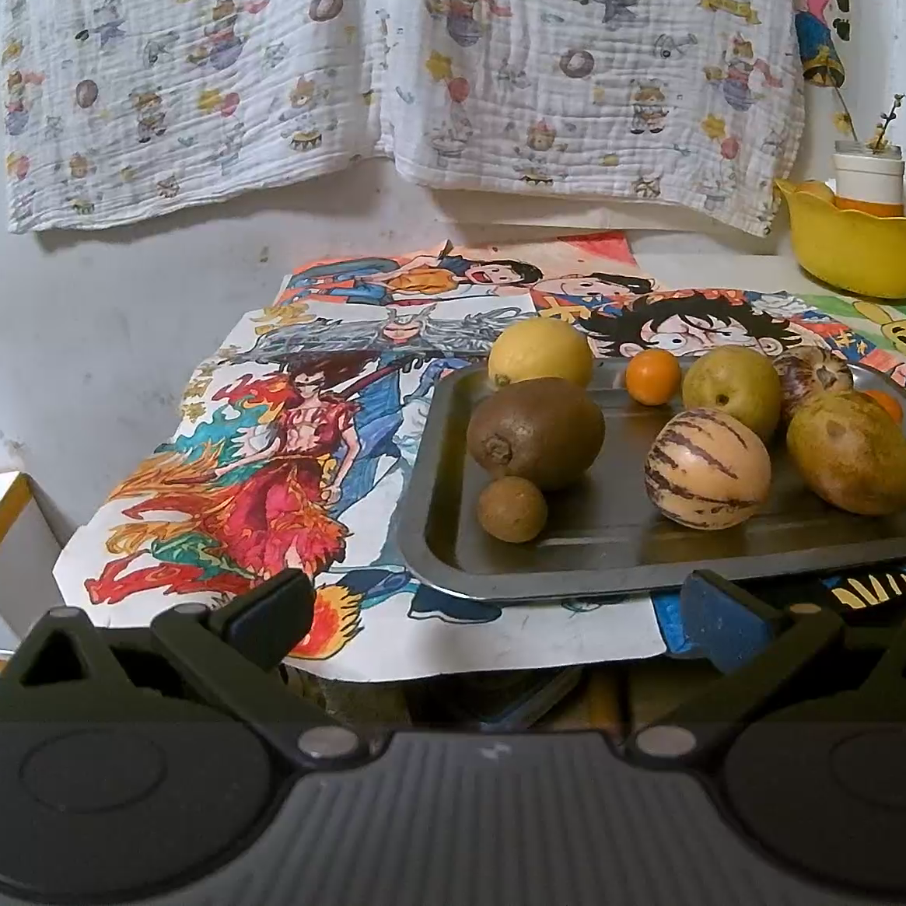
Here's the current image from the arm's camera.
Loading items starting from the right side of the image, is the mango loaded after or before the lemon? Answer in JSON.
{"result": "before"}
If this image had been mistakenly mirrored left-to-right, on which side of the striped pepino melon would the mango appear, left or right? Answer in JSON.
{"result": "left"}
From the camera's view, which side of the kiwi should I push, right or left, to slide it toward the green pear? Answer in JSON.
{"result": "left"}
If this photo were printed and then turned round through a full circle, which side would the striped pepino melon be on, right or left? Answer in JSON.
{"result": "right"}
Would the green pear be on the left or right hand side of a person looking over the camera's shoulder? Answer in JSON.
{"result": "right"}
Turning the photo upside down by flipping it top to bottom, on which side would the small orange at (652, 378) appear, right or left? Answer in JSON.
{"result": "right"}
